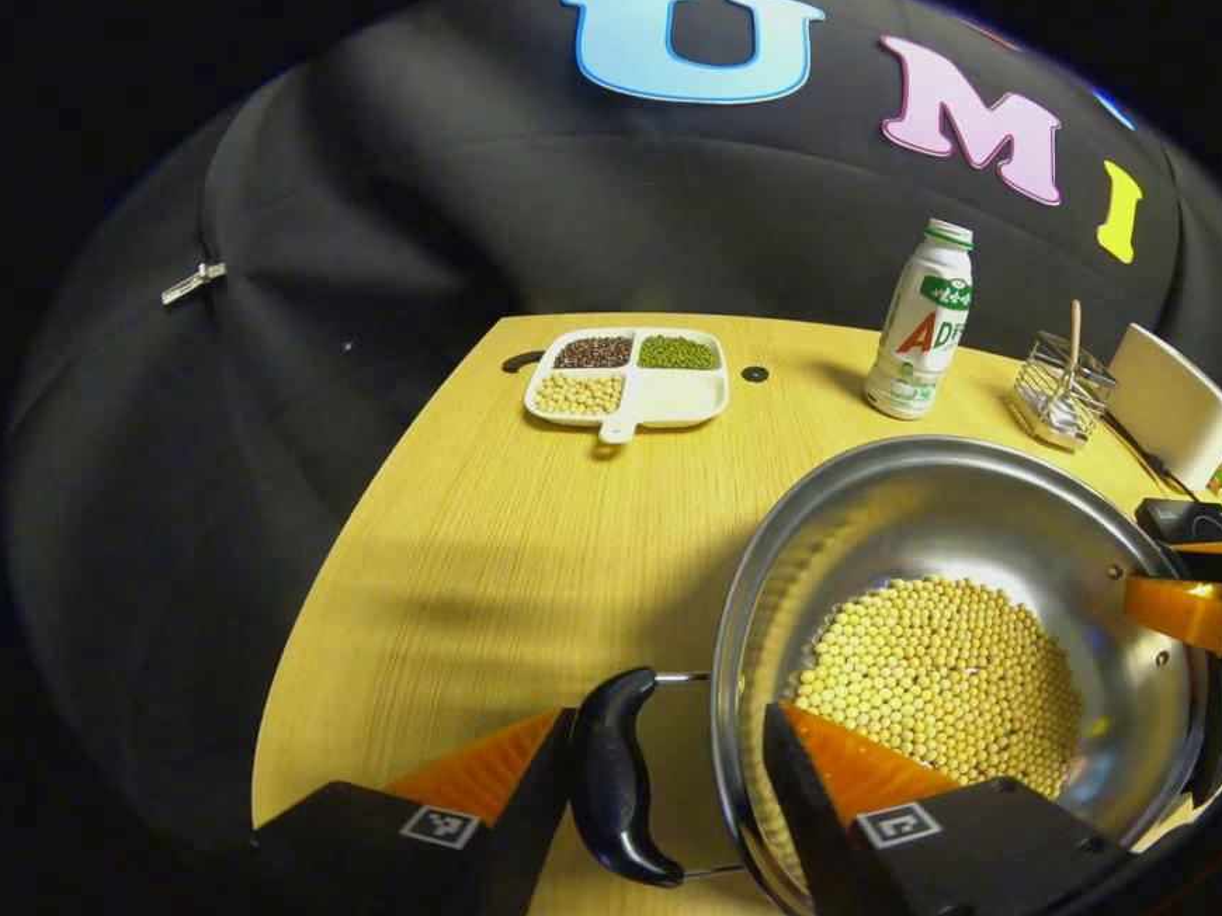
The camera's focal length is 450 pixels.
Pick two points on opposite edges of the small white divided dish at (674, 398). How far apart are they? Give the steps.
True size ≈ 16.4 cm
Edge pixels: (528, 385), (728, 385)
Size in pixels = 728 - 528 = 200 px
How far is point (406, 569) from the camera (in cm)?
22.9
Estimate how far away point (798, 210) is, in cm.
42.5
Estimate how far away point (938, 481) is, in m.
0.198
